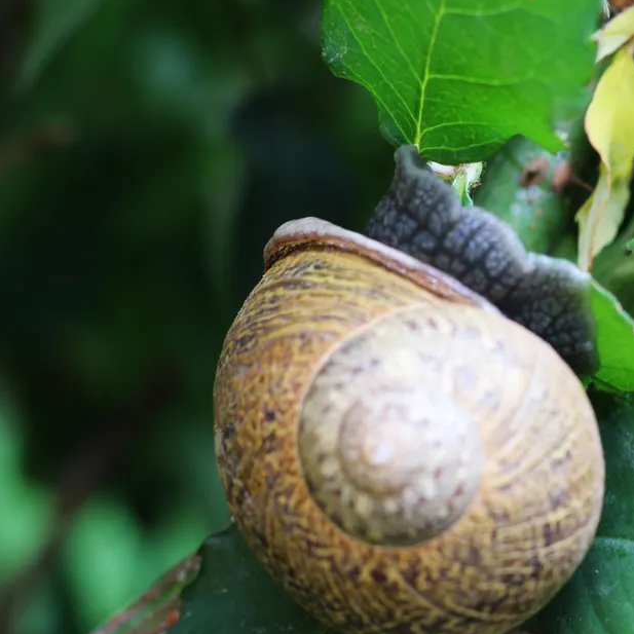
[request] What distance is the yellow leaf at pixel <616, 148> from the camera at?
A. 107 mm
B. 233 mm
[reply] A
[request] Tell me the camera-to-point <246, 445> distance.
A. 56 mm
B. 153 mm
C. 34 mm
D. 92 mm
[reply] D
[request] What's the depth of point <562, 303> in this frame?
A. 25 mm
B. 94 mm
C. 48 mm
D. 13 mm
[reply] B
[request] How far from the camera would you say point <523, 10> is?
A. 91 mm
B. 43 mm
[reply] A
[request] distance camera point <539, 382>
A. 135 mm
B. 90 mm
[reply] B
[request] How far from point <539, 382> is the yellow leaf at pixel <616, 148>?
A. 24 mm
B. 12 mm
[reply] A
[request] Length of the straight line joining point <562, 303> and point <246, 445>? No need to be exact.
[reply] 22 mm
